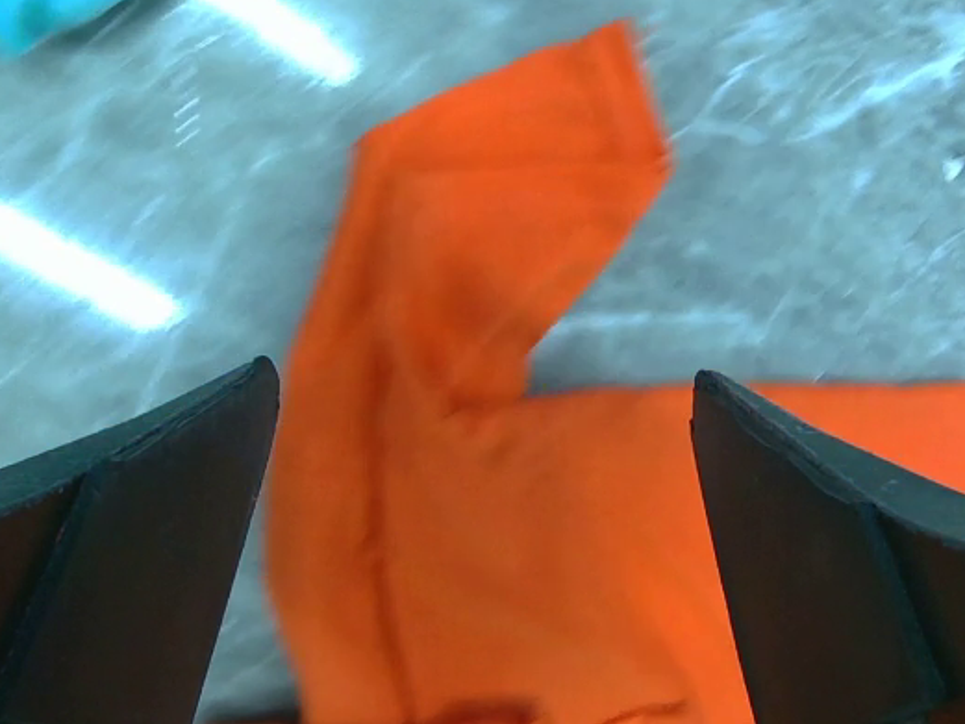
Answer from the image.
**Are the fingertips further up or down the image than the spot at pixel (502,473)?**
up

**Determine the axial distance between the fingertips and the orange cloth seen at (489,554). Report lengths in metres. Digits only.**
0.014

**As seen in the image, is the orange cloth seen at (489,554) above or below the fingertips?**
below

